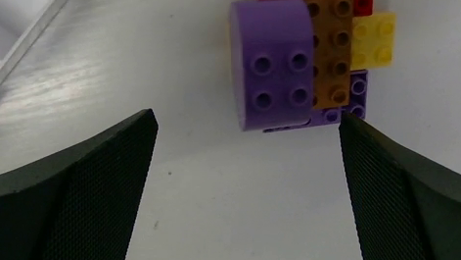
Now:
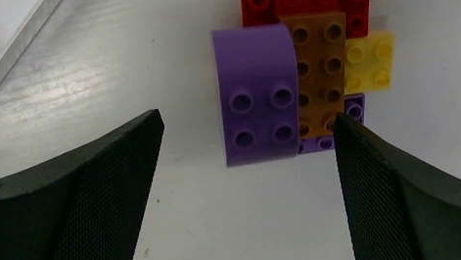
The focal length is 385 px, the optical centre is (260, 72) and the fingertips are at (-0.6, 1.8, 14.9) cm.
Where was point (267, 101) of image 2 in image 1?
[285, 65]
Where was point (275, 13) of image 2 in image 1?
out of view
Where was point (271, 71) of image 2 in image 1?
[290, 36]
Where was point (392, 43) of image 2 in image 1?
[394, 22]
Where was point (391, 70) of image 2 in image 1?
[393, 47]
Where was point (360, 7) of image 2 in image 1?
out of view
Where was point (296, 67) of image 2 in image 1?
[312, 34]
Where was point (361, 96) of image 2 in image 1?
[365, 72]
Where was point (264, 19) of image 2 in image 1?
out of view
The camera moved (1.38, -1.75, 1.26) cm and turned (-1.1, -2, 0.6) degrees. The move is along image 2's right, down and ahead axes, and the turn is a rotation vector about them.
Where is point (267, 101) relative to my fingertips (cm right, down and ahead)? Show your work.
In image 1: (285, 65)
Lens distortion: small
Without the rotation = (285, 65) rotated by (1.1, 2, -0.6) degrees = (298, 57)
Disparity in y = 57 - 101 = -44 px
Pixels from centre = 57 - 72 = -15 px
Depth = (focal length · move down - pixels from centre · move ahead) / disparity = (385 · (-1.75) - (-15) · 1.26) / (-44) = (-673.75 - (-18.9)) / (-44) = -654.85 / (-44) = 14.9 cm
Right of the camera = (x - centre x) · depth / focal length = (267 - 260) · 14.9 / 385 = 0.3 cm
Down from the camera = (y - centre y) · depth / focal length = (101 - 72) · 14.9 / 385 = 1.1 cm
From the fingertips = (right, down, depth) - fingertips = (0.3, 1.1, 14.9) - (-0.6, 1.8, 14.9) = (0.9, -0.7, 0.0) cm
Would the fingertips close on that exact spot? yes
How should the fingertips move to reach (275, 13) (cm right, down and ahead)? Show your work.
In image 1: out of view, so can't triangulate
Estimated depth ≈ 18.2 cm
Right of the camera = (x - centre x) · depth / focal length = (275 - 260) · 18.2 / 385 = 0.7 cm
Down from the camera = (y - centre y) · depth / focal length = (13 - 72) · 18.2 / 385 = -2.8 cm
From the fingertips = (right, down, depth) - fingertips = (0.7, -2.8, 18.2) - (-0.6, 1.8, 14.9) = (1.3, -4.6, 3.3) cm
Would the fingertips close on that exact spot? no
